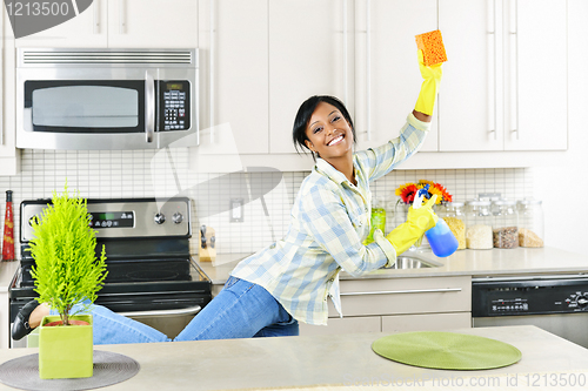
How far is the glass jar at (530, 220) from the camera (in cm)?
311.7
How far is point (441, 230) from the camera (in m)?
1.61
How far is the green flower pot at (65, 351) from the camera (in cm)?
98.1
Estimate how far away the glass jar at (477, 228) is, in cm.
299.6
